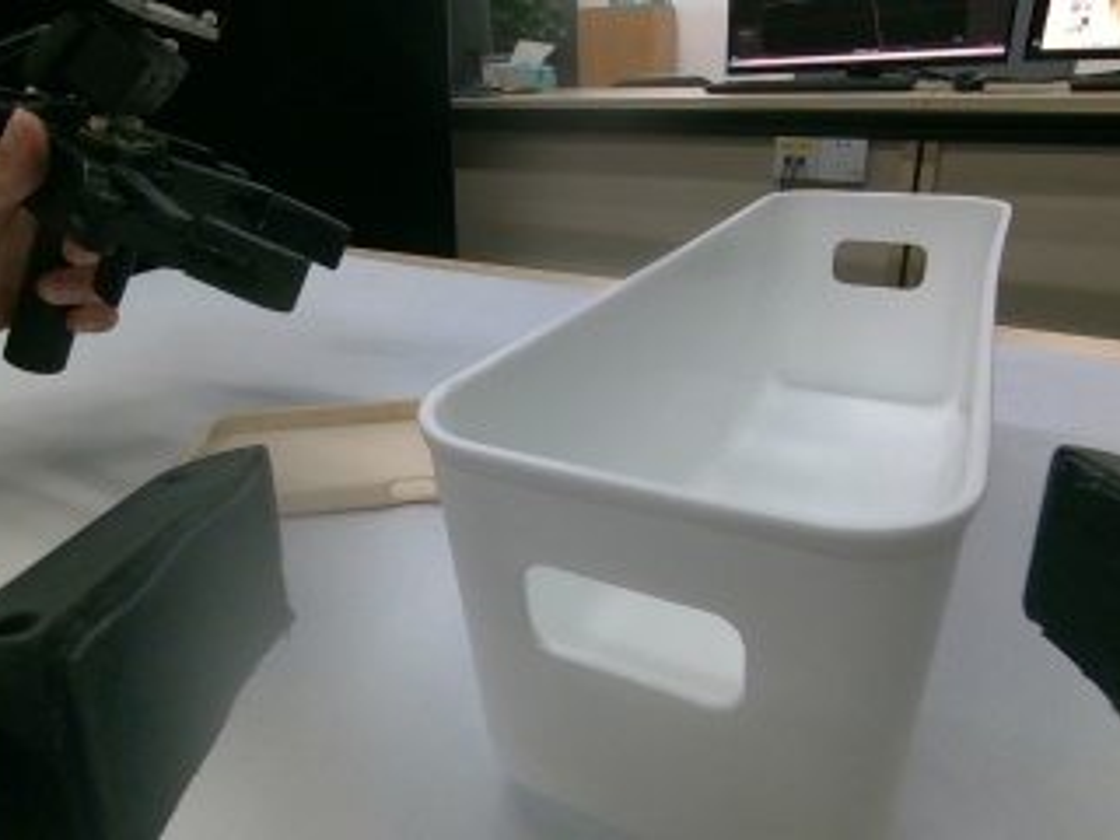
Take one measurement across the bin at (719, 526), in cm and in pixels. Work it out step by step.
Physical size ≈ 8.6 cm
Edges: (446, 505), (967, 523)
Apparent size = √((967 - 446)² + (523 - 505)²) = 521 px
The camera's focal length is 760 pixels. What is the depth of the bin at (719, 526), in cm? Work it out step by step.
Distance from the camera = focal length · physical size / apparent size = 760 · 8.6 / 521 = 12.5 cm
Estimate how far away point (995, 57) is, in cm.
152.1
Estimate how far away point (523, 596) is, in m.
0.144
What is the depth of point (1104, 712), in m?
0.200
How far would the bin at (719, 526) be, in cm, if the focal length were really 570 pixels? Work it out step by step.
Distance from the camera = focal length · physical size / apparent size = 570 · 8.6 / 521 = 9.4 cm
